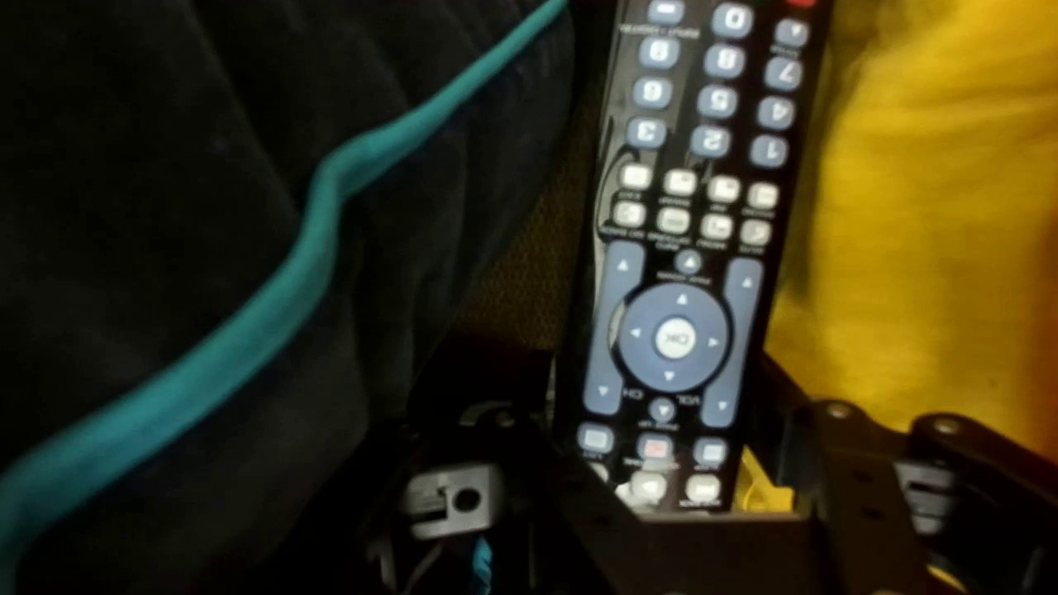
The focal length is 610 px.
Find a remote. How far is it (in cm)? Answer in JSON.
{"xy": [674, 330], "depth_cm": 14.8}
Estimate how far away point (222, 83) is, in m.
0.07
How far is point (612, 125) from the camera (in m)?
0.14
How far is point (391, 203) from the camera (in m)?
0.10
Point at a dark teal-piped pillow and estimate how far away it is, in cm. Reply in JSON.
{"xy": [207, 214], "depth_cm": 6.8}
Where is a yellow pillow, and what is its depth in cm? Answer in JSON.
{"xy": [934, 249], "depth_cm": 14.0}
